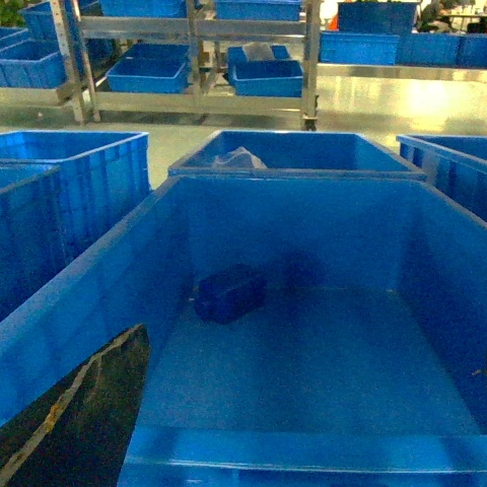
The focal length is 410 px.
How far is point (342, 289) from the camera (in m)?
0.569
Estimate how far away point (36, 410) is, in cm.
7.1
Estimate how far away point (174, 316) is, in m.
0.477
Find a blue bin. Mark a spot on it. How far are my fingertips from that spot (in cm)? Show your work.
Where the fingertips would meet: at (318, 344), depth: about 10.0 cm
Blue bin: at (350, 157), depth: about 96.6 cm
Forward = object depth - fingertip depth = 96.6 - 10.0 = 86.6 cm
Right of the fingertips: about 15.1 cm
Down from the fingertips: about -24.6 cm
Distance = sqrt(forward^2 + right^2 + down^2) = sqrt(86.6^2 + 15.1^2 + (-24.6)^2) = 91.3 cm
